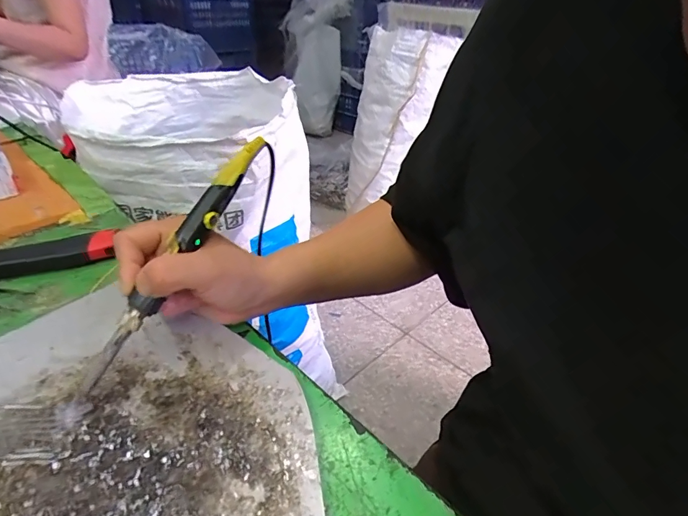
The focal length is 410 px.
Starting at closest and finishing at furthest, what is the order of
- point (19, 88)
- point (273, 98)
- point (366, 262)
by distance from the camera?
point (366, 262) → point (273, 98) → point (19, 88)

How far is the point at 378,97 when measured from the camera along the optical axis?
145.2 cm

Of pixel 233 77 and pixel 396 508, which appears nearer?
pixel 396 508

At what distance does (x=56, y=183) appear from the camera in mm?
506

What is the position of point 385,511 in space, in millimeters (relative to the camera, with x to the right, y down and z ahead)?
(22, 136, 220)

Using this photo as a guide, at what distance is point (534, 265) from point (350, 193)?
1552 millimetres

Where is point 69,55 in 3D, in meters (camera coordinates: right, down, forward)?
(-1.044, -0.772, 1.567)

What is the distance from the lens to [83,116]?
0.68 m

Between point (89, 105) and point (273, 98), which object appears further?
point (273, 98)

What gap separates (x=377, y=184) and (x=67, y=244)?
4.110 ft

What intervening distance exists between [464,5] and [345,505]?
1.67m

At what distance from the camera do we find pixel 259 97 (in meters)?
0.79

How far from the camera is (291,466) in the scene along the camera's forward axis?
22.8 centimetres

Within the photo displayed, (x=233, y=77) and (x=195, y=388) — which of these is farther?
(x=233, y=77)

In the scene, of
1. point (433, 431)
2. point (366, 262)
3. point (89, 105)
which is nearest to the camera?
point (366, 262)

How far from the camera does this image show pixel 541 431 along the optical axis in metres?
0.25

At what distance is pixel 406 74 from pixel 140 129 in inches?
36.56

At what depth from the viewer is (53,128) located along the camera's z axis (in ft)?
4.91

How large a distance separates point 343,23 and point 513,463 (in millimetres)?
2757

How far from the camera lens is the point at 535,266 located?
0.24 metres

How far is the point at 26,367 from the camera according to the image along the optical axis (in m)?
0.28

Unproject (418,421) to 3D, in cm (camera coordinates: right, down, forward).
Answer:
(19.1, 41.8, 105.4)

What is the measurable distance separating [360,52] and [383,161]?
1.49 metres
